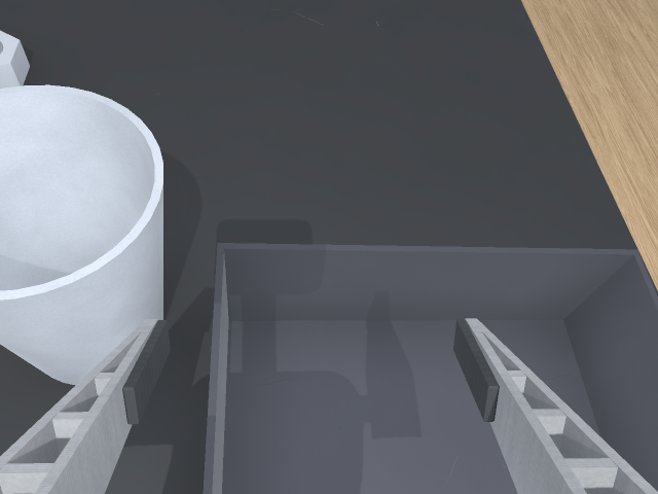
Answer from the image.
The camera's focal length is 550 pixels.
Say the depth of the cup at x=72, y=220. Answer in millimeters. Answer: 255 millimeters.
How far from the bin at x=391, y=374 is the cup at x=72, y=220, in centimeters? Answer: 16.8 centimeters.
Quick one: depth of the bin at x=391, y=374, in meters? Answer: 0.274 meters.
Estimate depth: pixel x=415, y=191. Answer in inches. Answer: 13.6 inches.
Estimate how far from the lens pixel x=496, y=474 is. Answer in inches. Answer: 10.0 inches.
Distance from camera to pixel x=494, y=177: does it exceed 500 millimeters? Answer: Nope.
